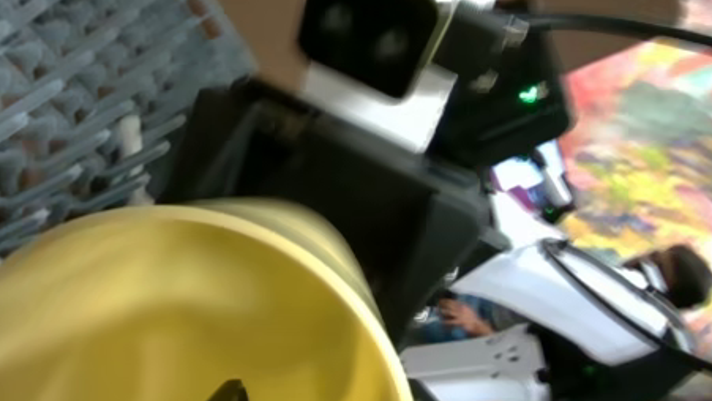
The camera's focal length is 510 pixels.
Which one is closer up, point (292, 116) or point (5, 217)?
Point (292, 116) is nearer.
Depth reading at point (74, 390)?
Estimated at 107 millimeters.
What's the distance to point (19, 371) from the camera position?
Roughly 98 millimeters.
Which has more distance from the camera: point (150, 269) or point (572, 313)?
Point (572, 313) is deeper.
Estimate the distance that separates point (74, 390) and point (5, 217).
Somewhere around 375 millimeters.
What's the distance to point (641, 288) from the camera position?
It's roughly 376 millimeters from the lens.
